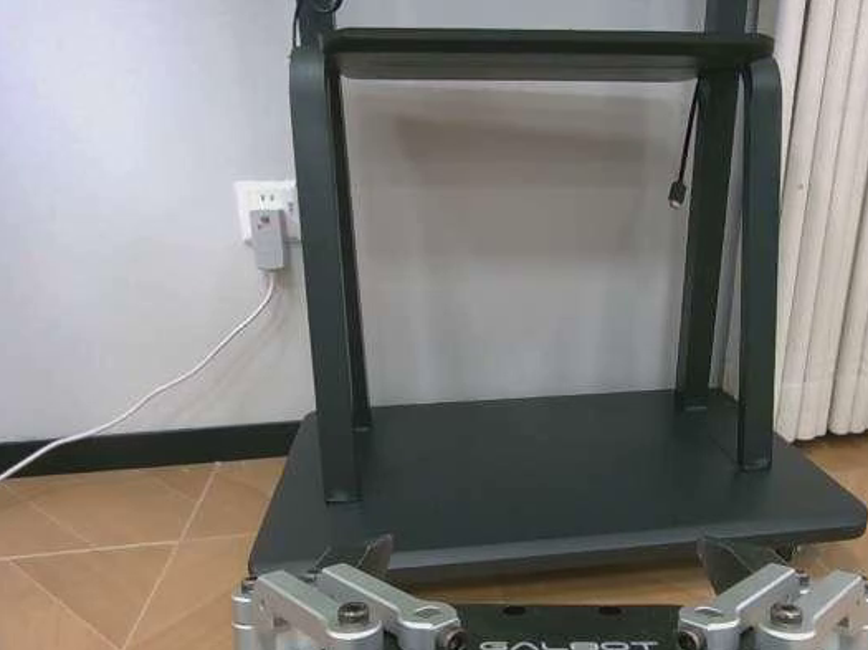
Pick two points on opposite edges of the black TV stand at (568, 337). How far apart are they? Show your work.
True size ≈ 55.3 cm
Opposite edges: (557, 565), (584, 32)
Size in the image = sqrt((584 - 557)^2 + (565 - 32)^2) = 534 px
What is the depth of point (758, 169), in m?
0.761
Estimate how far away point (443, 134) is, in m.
0.949
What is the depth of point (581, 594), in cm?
74.0
